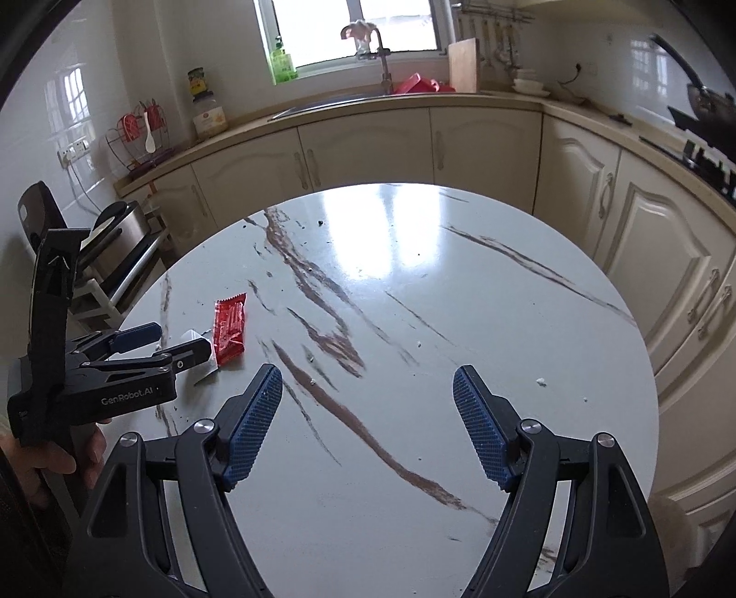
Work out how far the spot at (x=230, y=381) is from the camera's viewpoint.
193 millimeters
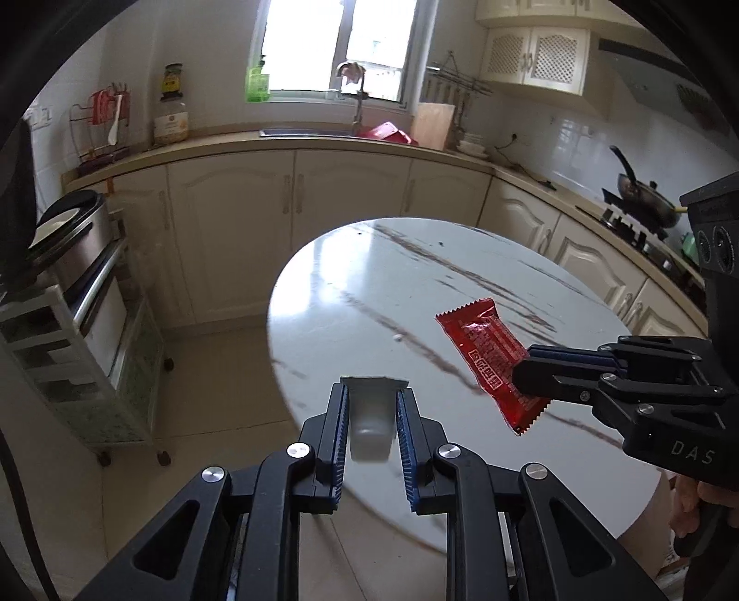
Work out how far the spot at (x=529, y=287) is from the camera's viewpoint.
433 millimeters
